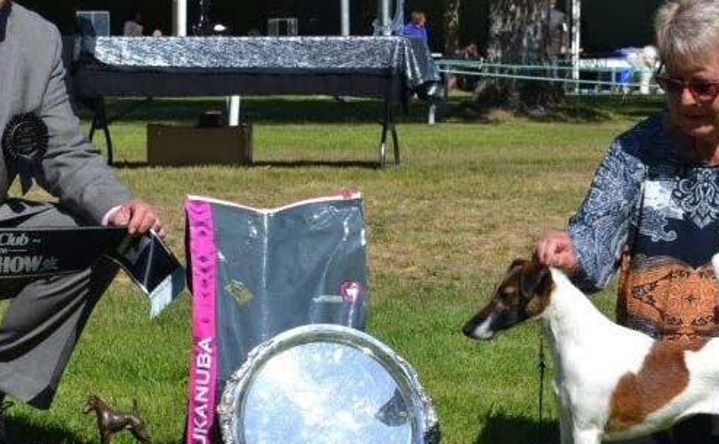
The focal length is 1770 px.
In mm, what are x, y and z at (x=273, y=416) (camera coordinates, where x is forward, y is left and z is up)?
(4094, 199, -451)

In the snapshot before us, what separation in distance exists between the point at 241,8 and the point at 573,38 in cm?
788

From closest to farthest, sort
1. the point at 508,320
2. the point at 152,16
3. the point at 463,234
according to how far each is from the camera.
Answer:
the point at 508,320 < the point at 463,234 < the point at 152,16

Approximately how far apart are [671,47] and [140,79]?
8.57m

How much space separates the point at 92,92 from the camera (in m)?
12.2

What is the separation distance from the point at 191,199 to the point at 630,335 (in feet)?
3.53

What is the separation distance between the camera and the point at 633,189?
4247 millimetres

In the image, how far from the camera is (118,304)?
7.19 metres

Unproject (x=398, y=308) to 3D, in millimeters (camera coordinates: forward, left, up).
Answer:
(7062, -157, -346)

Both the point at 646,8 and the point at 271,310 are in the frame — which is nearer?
the point at 271,310

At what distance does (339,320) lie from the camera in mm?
4385

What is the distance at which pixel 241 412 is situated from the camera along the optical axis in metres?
4.05

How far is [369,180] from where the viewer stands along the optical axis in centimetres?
1145

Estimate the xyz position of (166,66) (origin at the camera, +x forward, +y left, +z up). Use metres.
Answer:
(12.09, 1.32, 1.07)

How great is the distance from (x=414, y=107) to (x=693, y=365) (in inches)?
742

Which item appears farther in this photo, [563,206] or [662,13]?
[563,206]

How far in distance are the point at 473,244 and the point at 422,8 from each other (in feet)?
113

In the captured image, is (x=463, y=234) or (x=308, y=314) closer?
(x=308, y=314)

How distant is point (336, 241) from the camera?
437 centimetres

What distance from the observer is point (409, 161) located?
13138mm

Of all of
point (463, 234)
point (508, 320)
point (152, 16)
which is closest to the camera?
point (508, 320)

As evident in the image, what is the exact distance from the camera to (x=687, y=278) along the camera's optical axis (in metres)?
4.19

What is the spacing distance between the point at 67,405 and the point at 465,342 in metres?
1.62
